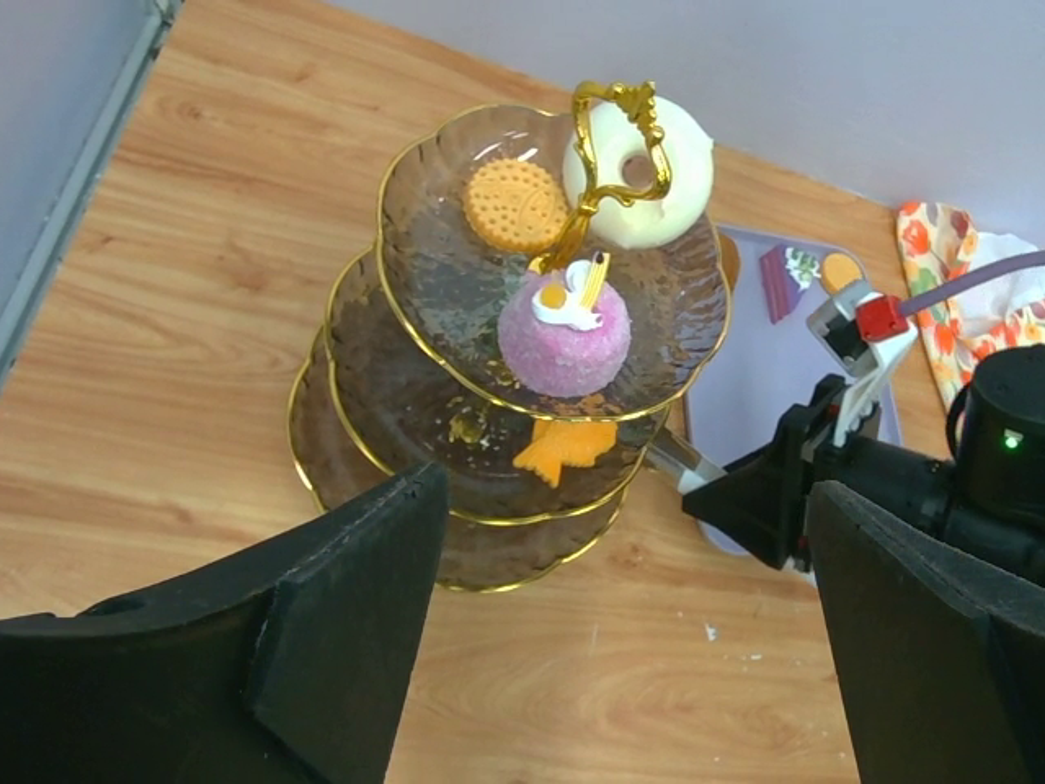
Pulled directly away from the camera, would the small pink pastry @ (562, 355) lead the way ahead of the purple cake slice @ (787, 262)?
No

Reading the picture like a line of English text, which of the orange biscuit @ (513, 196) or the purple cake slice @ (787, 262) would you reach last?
The purple cake slice

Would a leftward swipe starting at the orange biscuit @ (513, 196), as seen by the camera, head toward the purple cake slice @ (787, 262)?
No

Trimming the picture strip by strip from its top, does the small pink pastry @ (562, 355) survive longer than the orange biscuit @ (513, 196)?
Yes

